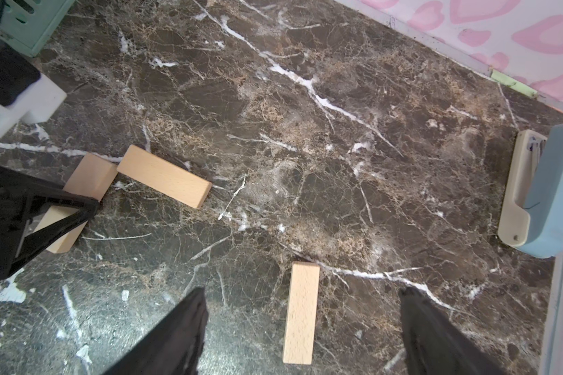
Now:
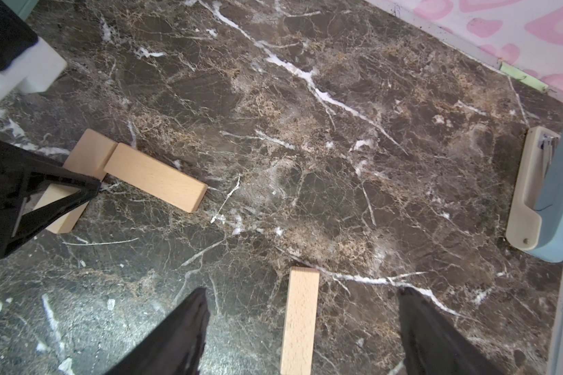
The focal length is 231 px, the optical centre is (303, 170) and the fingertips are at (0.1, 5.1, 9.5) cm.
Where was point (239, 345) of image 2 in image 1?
[244, 335]
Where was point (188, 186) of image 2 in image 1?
[194, 184]
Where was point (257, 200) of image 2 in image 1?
[261, 199]
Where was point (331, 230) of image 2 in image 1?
[330, 227]
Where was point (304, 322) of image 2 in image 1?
[305, 313]
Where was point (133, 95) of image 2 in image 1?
[147, 101]
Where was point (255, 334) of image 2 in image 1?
[259, 324]
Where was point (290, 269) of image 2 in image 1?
[292, 263]
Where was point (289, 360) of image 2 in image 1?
[291, 349]
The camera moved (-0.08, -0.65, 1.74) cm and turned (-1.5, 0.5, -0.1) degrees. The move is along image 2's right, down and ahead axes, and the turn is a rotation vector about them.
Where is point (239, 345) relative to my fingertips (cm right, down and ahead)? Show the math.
Same point in image 1: (244, 335)
Lens distortion: small
With the camera's turn undone = (244, 335) rotated by (1.5, -0.5, 0.1) degrees = (243, 326)
Shift in y = 326 - 345 = -19 px
Pixels from centre = 326 - 170 = 156 px
Depth = (focal length * move down - pixels from centre * move ahead) / shift = (231 * (-0.65) - 156 * 1.74) / (-19) = (-150.15 - 271.44) / (-19) = -421.59 / (-19) = 22.2 cm
Right of the camera ≈ -6.2 cm
Down from the camera ≈ 15.8 cm
From the fingertips = (right, down, depth) - fingertips = (-6.2, 15.8, 22.2) - (0.1, 5.1, 9.5) = (-6.3, 10.7, 12.7) cm
Would closing now pinch that exact spot? no
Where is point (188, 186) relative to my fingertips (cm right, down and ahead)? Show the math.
Same point in image 1: (194, 184)
Lens distortion: small
With the camera's turn undone = (194, 184) rotated by (1.5, -0.5, 0.1) degrees = (192, 178)
Shift in y = 178 - 186 = -8 px, too small to triangulate
Depth by eye ≈ 22.5 cm
Right of the camera = (x - centre x) * depth / focal length = (188 - 303) * 22.5 / 231 = -11.2 cm
Down from the camera = (y - centre y) * depth / focal length = (186 - 170) * 22.5 / 231 = 1.6 cm
From the fingertips = (right, down, depth) - fingertips = (-11.2, 1.6, 22.5) - (0.1, 5.1, 9.5) = (-11.3, -3.5, 13.0) cm
Would closing now pinch that exact spot? no
